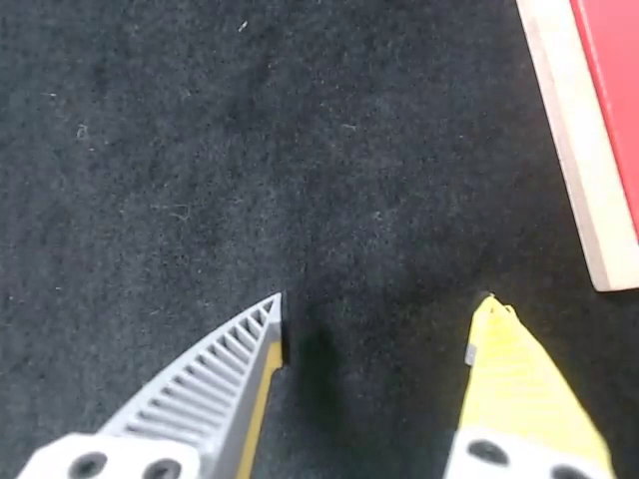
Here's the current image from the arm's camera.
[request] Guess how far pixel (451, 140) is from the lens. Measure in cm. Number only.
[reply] 13.7
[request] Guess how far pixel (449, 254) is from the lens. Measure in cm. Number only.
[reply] 13.4
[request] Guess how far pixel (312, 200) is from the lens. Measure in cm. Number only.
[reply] 14.0
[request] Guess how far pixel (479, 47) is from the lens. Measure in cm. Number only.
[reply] 13.9
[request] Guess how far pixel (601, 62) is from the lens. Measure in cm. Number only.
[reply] 12.9
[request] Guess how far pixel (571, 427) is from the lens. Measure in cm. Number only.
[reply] 7.9
